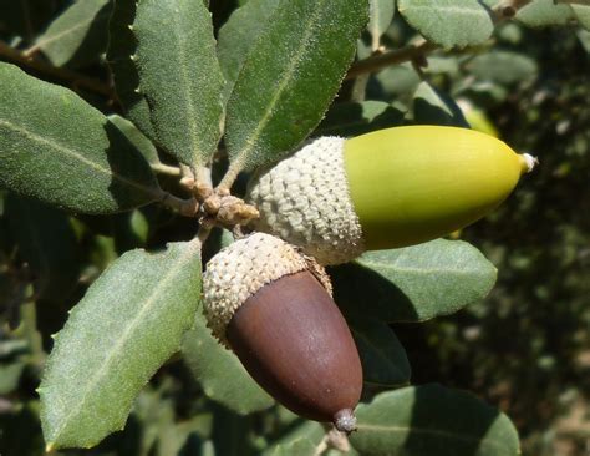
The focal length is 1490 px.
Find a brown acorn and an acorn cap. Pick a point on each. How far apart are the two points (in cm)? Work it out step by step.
Brown acorn: pixel (285, 328), depth ≈ 18.5 cm
Acorn cap: pixel (310, 203), depth ≈ 19.6 cm
Offset across the image ≈ 1.6 cm
Depth offset = 19.6 - 18.5 = 1.1 cm
Total distance = √(offset across the image² + depth offset²) = √(1.6² + 1.1²) = 1.9 cm
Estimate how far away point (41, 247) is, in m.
0.25
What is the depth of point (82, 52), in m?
0.24
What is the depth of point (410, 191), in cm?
19.4
